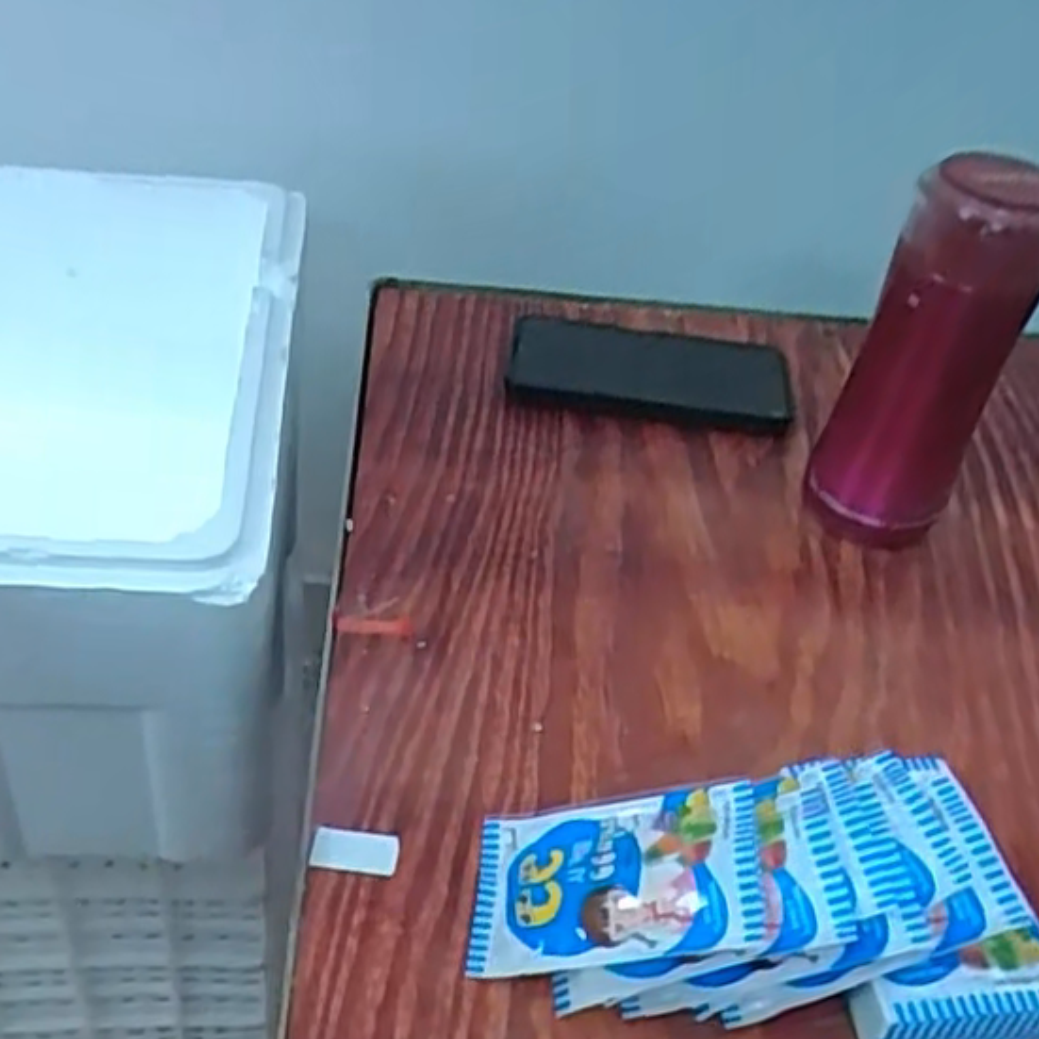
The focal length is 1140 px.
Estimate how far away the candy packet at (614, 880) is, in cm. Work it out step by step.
Edge pixels: (474, 899), (759, 864)
Physical size ≈ 10.3 cm
Apparent size = √((759 − 474)² + (899 − 864)²) = 287 px
Depth = focal length × physical size / apparent size = 1140 × 10.3 / 287 = 40.9 cm
